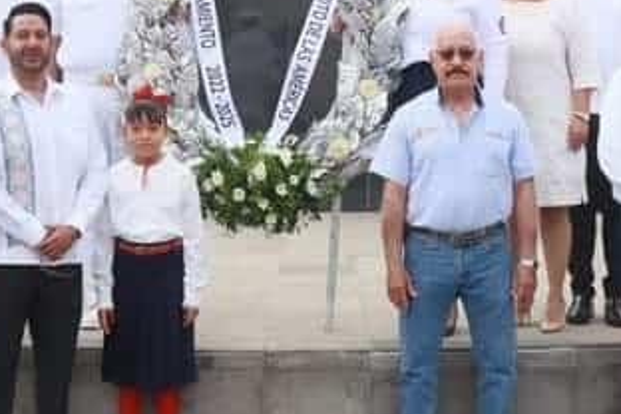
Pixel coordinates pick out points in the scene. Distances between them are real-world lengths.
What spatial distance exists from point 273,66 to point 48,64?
5.25m

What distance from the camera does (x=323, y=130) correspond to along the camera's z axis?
6677mm

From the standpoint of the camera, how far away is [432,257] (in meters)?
5.86

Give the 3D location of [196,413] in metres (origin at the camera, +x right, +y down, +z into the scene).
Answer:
(-0.43, 0.78, 6.34)

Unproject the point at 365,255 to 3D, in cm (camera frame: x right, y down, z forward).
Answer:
(30, 27, 930)

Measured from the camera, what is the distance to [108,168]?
6.02m

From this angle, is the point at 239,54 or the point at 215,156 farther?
the point at 239,54

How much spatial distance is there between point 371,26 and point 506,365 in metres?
1.49

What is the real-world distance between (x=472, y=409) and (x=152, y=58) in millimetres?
1869

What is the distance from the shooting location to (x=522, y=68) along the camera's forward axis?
6.56m

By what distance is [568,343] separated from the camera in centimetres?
645

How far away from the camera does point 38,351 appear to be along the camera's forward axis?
19.7ft

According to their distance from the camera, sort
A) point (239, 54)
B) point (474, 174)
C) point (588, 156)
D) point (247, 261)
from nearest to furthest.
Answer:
point (474, 174)
point (588, 156)
point (247, 261)
point (239, 54)

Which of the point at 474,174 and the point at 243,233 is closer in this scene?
the point at 474,174

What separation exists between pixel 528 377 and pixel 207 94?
5.78 ft

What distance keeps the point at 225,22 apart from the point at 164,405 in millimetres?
5294

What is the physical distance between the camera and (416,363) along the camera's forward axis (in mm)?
6006

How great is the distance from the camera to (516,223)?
238 inches

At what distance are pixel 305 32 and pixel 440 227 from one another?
144cm

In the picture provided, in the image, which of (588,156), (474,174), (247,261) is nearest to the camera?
(474,174)

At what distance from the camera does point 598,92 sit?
667 centimetres

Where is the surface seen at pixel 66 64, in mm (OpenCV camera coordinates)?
(-1001, -584, 6816)

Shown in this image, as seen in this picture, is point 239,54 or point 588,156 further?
point 239,54
